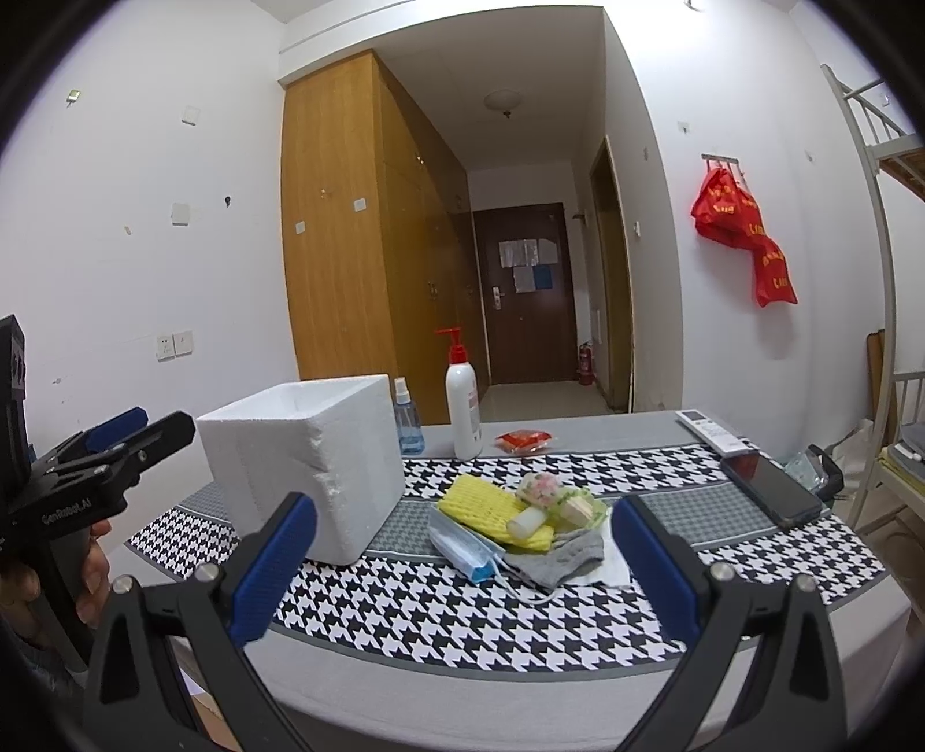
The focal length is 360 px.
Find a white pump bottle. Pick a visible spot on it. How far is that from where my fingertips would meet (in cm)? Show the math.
Where the fingertips would meet: at (466, 491), depth: about 12.9 cm
White pump bottle: at (463, 405), depth: about 52.0 cm
Ahead = object depth - fingertip depth = 52.0 - 12.9 = 39.1 cm
Right of the fingertips: about -0.1 cm
Down from the fingertips: about -2.0 cm
Distance = sqrt(ahead^2 + right^2 + down^2) = sqrt(39.1^2 + (-0.1)^2 + (-2.0)^2) = 39.2 cm
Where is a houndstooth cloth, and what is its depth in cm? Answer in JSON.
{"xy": [463, 614], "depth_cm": 24.8}
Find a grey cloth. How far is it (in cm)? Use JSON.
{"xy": [563, 555], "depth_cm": 28.1}
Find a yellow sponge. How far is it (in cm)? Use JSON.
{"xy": [491, 509], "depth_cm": 33.2}
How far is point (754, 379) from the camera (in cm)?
116.8
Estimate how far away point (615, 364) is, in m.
2.755
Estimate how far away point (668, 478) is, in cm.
39.4
